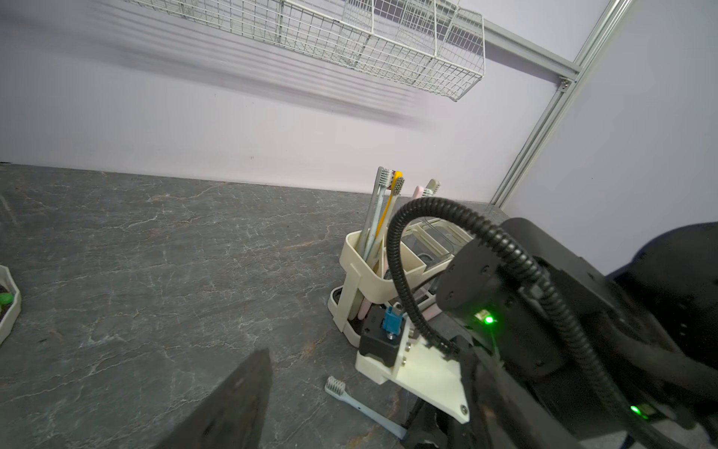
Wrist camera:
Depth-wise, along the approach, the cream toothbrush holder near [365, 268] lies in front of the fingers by 16.1 centimeters.
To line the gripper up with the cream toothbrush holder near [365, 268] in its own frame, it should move 0.3 centimeters to the right and 7.8 centimeters down.
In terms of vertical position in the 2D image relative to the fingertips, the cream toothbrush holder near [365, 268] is further up.
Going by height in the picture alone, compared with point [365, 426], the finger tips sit higher.
